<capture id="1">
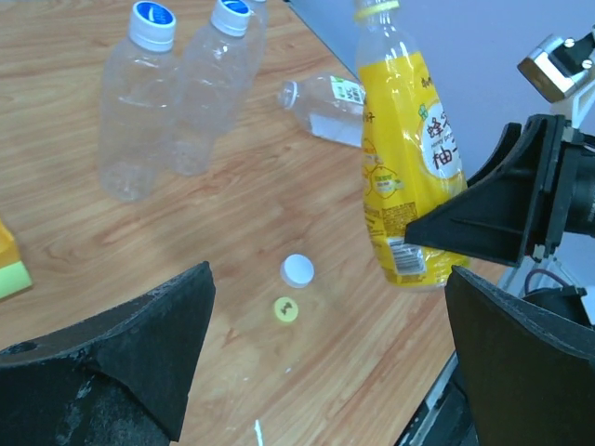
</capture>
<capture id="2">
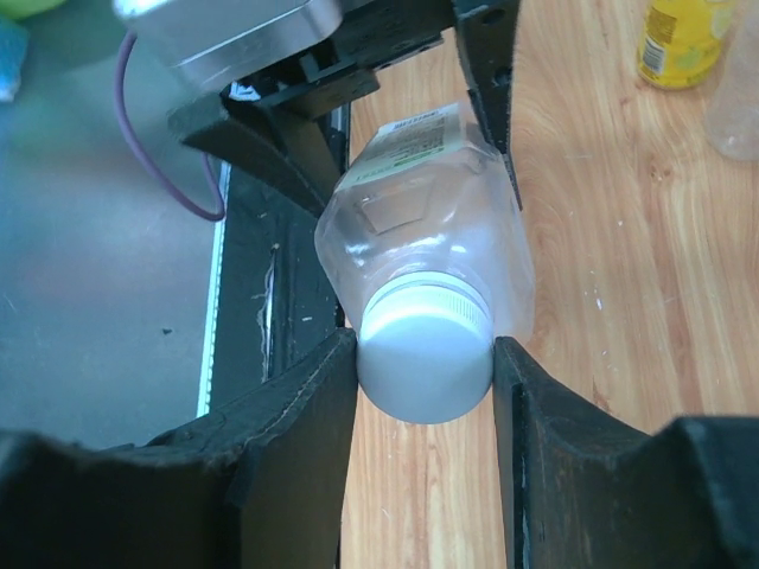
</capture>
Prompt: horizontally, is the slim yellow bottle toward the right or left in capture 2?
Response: Right

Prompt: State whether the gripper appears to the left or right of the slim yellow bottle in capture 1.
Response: Left

